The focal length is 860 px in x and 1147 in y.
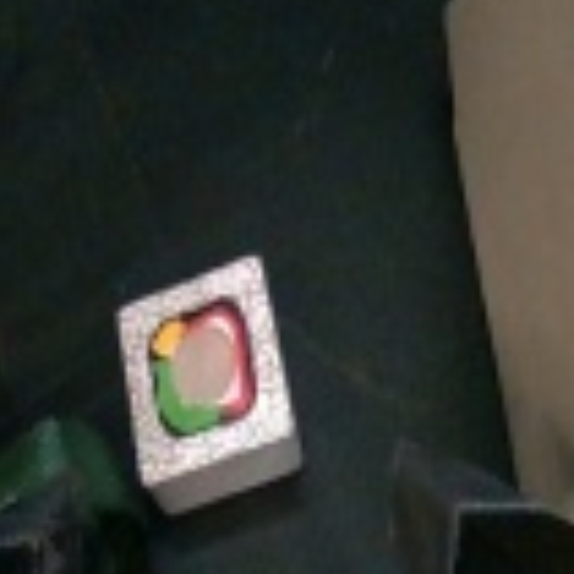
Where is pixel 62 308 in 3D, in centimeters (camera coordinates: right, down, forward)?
(-6.7, 0.5, 25.3)

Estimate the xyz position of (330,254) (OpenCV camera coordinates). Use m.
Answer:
(0.011, -0.006, 0.240)

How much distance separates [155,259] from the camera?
25.2 centimetres

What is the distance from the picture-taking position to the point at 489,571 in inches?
4.36

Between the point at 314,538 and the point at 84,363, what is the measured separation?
0.08 metres

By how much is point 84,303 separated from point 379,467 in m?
0.10

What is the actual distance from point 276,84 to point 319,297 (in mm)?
57

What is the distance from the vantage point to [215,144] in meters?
0.26

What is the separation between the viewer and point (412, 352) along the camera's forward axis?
225 millimetres

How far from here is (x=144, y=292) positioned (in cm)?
24.9

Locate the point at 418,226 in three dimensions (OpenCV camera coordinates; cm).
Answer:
(3.5, -1.2, 23.8)

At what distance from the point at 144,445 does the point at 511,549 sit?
0.12 m

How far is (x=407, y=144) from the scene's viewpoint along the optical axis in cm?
24.8

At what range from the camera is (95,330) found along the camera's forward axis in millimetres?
248

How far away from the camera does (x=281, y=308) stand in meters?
0.24

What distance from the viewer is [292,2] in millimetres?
275
